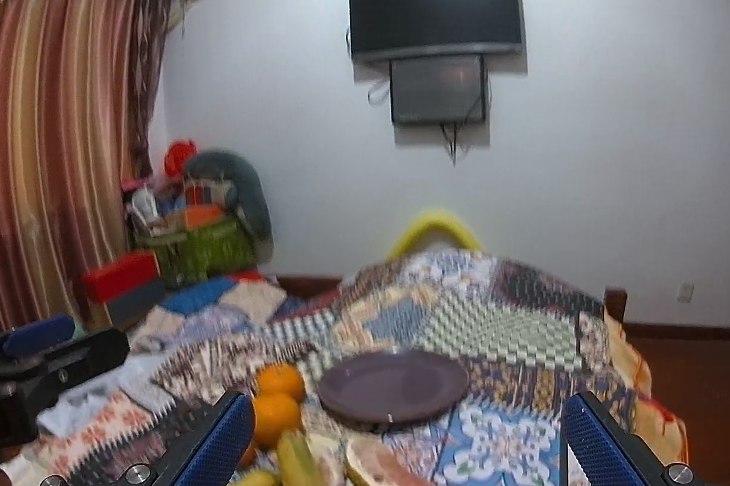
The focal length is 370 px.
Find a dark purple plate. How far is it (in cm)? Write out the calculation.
Position in the image: (381, 387)
Edge pixels: (318, 393), (469, 381)
Size in the image = sqrt((469 - 318)^2 + (393 - 381)^2) = 151 px
Physical size: about 18.9 cm
Distance from the camera = focal length * physical size / size in the image = 370 * 18.9 / 151 = 46.3 cm
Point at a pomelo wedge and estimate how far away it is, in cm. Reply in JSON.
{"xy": [374, 467], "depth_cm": 31.5}
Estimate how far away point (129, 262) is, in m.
0.98
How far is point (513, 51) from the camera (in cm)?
118.6
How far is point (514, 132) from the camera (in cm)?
137.4
